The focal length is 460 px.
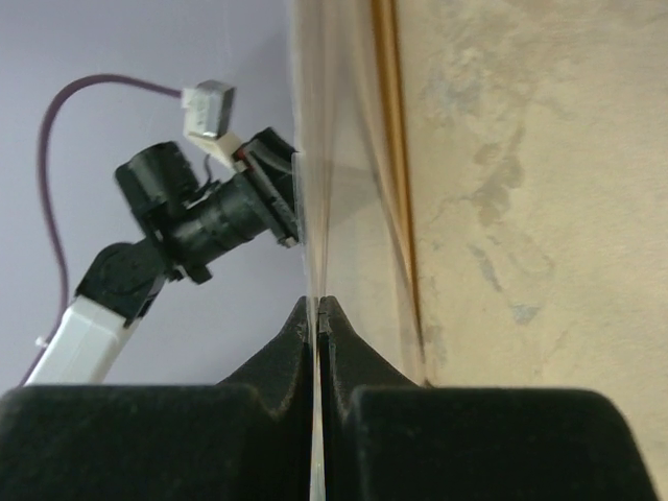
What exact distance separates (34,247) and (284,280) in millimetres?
319

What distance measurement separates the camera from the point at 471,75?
10.64 inches

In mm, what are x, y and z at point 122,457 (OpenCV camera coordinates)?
(-15, 14, 30)

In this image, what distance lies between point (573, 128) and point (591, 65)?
27 mm

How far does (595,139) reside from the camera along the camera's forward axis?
19.3 centimetres

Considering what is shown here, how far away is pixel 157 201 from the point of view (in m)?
0.410

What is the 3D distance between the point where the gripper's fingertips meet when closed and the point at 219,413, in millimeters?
117

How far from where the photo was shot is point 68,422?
0.104ft

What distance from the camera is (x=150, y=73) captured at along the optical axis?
0.489 m

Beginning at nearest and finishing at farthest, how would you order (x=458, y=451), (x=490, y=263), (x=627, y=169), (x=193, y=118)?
(x=458, y=451)
(x=627, y=169)
(x=490, y=263)
(x=193, y=118)

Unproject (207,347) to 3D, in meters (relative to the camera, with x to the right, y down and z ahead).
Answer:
(-0.191, 0.146, 0.676)

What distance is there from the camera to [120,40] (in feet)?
1.530

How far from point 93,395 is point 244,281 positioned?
2.046 ft

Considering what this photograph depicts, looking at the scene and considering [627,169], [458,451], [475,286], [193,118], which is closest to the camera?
[458,451]

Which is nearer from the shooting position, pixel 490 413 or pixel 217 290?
pixel 490 413

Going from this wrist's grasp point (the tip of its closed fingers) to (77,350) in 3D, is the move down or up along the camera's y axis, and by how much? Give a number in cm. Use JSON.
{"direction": "down", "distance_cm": 7.1}

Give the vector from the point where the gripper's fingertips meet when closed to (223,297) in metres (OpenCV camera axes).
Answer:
(-0.153, 0.051, 0.499)

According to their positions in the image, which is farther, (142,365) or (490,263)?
(142,365)

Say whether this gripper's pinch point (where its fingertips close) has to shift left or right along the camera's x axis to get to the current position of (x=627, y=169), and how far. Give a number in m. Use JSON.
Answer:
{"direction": "right", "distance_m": 0.121}

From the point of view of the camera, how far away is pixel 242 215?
0.404m

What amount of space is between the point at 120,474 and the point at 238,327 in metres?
0.668

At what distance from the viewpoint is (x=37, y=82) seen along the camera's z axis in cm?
46.1

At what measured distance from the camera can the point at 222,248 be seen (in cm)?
42.6

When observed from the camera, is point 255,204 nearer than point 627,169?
No

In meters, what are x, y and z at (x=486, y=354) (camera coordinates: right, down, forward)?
(0.107, 0.073, 0.319)

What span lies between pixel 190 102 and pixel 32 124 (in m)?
0.232

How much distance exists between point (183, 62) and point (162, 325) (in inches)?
13.94
